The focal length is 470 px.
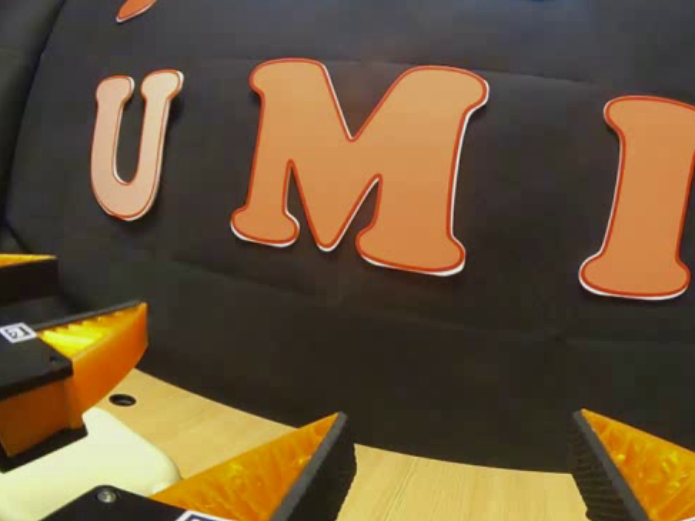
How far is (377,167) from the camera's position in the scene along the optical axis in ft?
1.943

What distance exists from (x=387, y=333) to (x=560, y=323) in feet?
0.775

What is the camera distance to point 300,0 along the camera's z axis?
62.4 cm

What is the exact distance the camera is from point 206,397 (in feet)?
2.711

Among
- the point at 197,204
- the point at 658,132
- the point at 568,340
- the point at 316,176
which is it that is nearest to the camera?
the point at 658,132

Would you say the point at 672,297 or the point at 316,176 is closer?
the point at 672,297

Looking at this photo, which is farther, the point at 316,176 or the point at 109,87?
the point at 109,87

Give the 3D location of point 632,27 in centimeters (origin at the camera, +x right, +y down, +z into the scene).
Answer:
(36.0, -34.9, 44.5)

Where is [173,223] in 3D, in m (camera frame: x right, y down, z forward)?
(-0.300, -0.063, 0.744)

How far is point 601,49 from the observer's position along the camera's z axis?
468mm

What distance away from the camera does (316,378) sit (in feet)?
2.320

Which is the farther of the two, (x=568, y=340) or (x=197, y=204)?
(x=197, y=204)

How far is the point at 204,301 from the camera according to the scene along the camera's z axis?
751mm

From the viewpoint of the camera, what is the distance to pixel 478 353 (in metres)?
0.596

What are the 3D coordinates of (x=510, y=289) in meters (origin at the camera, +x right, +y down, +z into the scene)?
(0.205, 0.044, 0.561)

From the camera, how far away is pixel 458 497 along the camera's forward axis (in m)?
0.580

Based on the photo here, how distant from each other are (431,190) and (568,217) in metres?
0.179

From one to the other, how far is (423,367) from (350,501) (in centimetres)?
25.2

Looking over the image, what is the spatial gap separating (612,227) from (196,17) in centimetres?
79.7

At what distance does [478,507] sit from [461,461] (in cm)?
11.3

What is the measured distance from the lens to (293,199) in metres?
0.648

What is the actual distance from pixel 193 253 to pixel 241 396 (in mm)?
292

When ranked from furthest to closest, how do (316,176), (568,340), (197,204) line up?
(197,204), (316,176), (568,340)
